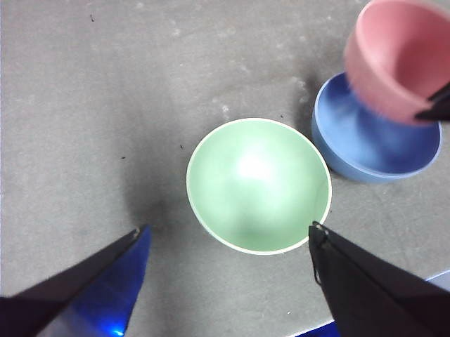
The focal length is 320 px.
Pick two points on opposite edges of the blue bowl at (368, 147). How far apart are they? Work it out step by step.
Real span ≈ 14.1 cm
Opposite edges: (314, 109), (426, 167)
Apparent span = √((426 - 314)² + (167 - 109)²) = 126 px
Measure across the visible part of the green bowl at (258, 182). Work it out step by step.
Real span ≈ 14.5 cm
Opposite edges: (213, 236), (302, 135)
Apparent span = √((302 - 213)² + (236 - 135)²) = 135 px
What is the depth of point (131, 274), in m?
0.110
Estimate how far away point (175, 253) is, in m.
0.363
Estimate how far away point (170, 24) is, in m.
0.498
